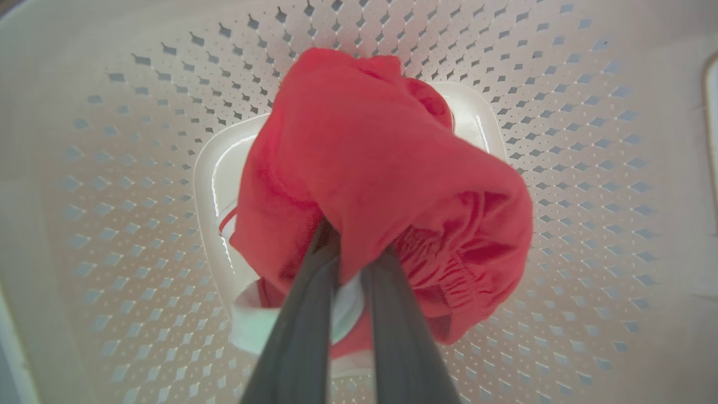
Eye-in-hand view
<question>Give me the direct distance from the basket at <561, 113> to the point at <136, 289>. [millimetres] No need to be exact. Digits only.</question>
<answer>279</answer>
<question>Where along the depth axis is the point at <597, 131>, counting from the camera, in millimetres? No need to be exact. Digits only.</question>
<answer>167</answer>
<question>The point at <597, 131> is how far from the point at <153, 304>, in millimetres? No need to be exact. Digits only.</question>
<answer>280</answer>
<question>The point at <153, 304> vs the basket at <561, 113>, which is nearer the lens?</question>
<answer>point at <153, 304></answer>
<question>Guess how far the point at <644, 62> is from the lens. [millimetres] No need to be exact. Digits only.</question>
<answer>129</answer>
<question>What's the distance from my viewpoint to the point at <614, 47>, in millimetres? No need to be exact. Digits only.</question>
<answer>137</answer>
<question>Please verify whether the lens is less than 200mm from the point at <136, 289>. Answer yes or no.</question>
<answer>Yes</answer>
